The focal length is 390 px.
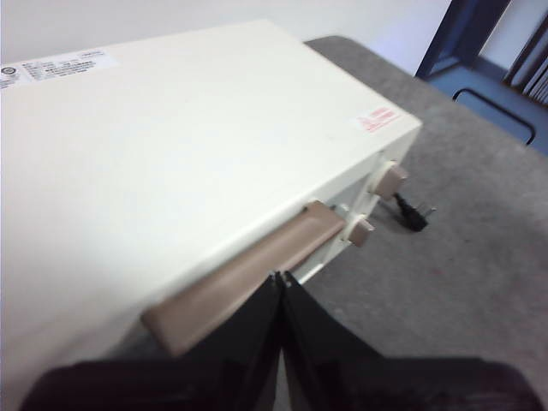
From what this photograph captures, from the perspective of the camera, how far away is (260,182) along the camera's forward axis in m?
0.253

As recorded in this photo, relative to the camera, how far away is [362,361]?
5.7 cm

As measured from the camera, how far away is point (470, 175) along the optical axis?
27.13 inches

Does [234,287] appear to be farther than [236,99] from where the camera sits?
No

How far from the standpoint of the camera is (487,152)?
2.484 feet

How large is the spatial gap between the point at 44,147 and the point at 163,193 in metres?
0.078

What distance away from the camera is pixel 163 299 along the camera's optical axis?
0.197 metres

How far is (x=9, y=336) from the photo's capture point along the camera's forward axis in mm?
158

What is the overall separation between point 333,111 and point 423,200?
1.123 feet

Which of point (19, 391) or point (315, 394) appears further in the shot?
point (19, 391)

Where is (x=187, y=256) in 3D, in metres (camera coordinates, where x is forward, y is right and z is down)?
(0.203, -0.048, 0.026)

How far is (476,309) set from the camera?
48.8 centimetres

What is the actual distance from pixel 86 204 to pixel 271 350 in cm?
15.5

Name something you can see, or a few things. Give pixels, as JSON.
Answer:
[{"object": "beige bar handle", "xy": [248, 288]}]

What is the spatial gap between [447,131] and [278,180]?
63.6 cm

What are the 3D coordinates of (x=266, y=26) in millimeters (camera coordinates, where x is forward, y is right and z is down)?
(429, -15, -198)

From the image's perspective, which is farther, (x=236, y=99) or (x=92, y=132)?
(x=236, y=99)

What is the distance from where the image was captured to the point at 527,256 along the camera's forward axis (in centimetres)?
57.5
